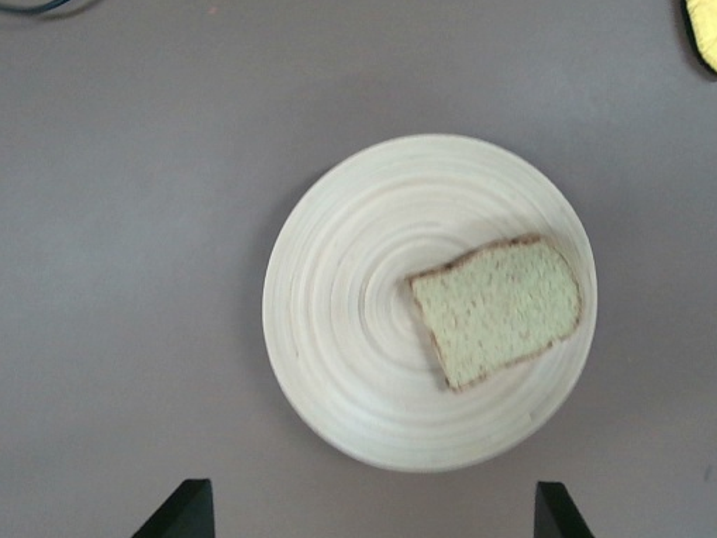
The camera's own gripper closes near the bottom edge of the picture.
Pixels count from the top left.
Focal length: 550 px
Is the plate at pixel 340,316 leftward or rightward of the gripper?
It's left for the plate at pixel 340,316.

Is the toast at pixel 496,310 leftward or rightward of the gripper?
It's right for the toast at pixel 496,310.

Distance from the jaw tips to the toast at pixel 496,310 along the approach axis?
Around 339 millimetres to go.

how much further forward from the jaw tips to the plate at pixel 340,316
335 millimetres ahead.

